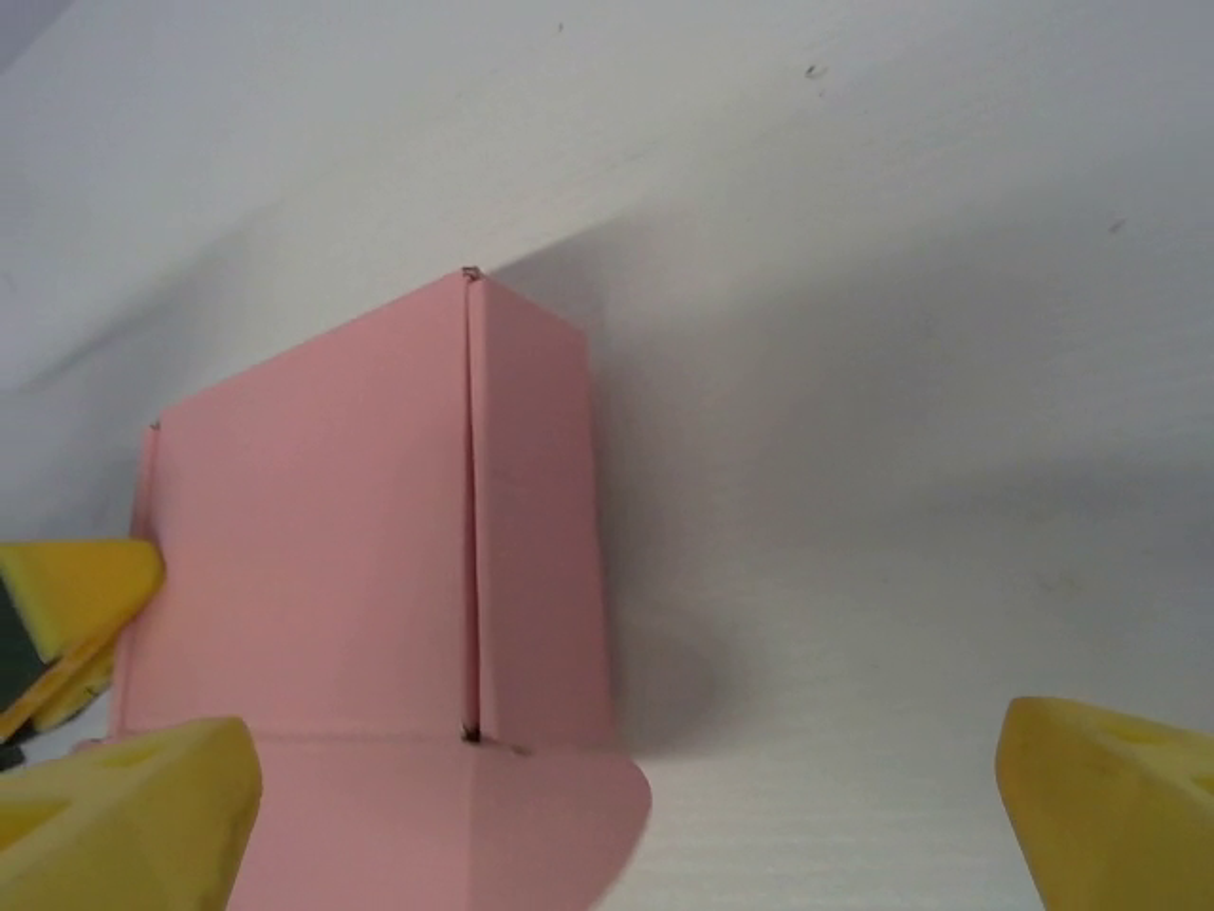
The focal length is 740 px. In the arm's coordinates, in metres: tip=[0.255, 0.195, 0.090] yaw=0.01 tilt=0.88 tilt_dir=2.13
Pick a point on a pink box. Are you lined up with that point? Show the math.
Pink box: at (365, 507)
Spot straight below the gripper: (811, 703)
Error right in the picture ≈ -0.076 m
Error up in the picture ≈ 0.041 m
Picture right, in the arm's axes = (cos(yaw), sin(yaw)) = (cos(0.01), sin(0.01)) = (1.000, 0.010)
Picture up, in the arm's axes = (-sin(yaw), cos(yaw)) = (-0.010, 1.000)
Move = error right × picture right + error up × picture up = -0.076 × (1.000, 0.010) + 0.041 × (-0.010, 1.000) = (-0.076, 0.040) m
New position = tip + move = (0.255, 0.195) + (-0.076, 0.040) = (0.179, 0.235) m
Distance to move = √((-0.076)² + 0.040²) = 0.086 m
Lined up (within 0.02 m)? 0.086 ≥ 0.02, so no
